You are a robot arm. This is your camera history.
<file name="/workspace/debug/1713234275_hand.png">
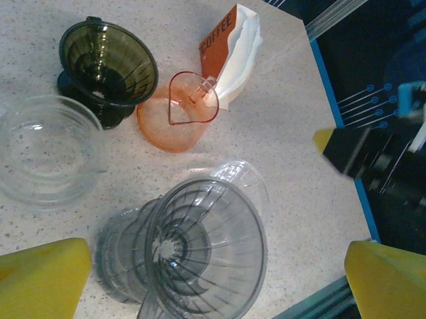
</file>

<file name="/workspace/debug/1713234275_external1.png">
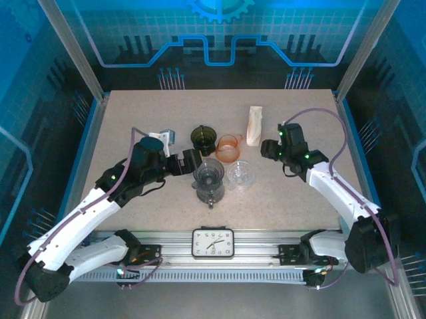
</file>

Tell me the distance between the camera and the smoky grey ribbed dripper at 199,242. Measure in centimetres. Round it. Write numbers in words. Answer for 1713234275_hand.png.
twenty-four centimetres
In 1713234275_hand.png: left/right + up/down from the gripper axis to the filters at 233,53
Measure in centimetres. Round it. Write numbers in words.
right two centimetres / up four centimetres
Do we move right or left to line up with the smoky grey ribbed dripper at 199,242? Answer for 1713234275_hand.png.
left
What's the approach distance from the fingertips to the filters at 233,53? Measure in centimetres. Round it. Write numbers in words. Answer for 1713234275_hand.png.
thirty-seven centimetres
